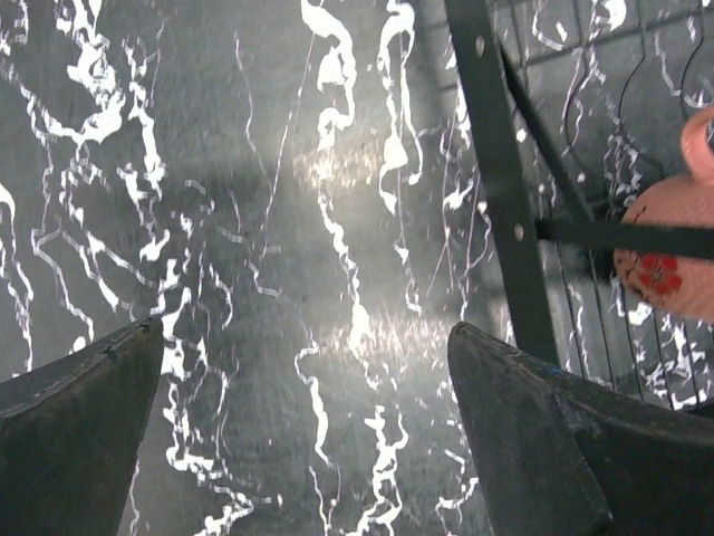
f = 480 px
Query: need distance pixel (417, 132) to pixel (534, 24)
Give it in m.
Result: About 0.094 m.
Query: Quick one: depth of pixel (426, 357)? Give it in m.
Result: It's roughly 0.324 m from the lens.
Query: Along the viewing direction, how far away is pixel (333, 313)? Give it in m.
Result: Looks like 0.309 m.
Query: What's the range from the camera to pixel (417, 132)? Give it in m.
Result: It's roughly 0.299 m from the lens.
Query: How far is pixel (534, 24) from where the picture was taken? Give it in m.
Result: That's 0.299 m.
Query: Kindly provide the distance between pixel (505, 120) and pixel (615, 75). Give it in m.
Result: About 0.117 m, straight-line.
Query: Pick the nearer of pixel (505, 120) and pixel (615, 75).
Result: The nearer one is pixel (505, 120).
Query: What is the depth value of pixel (282, 351)? Give it in m.
Result: Close to 0.308 m.
